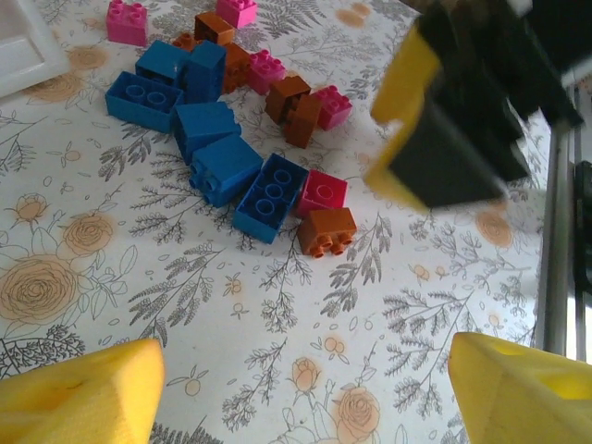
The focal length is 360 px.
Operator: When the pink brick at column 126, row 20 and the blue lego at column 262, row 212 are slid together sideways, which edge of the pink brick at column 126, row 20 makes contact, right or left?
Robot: Right
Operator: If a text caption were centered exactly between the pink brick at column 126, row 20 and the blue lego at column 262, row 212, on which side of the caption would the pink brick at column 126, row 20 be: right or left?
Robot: Left
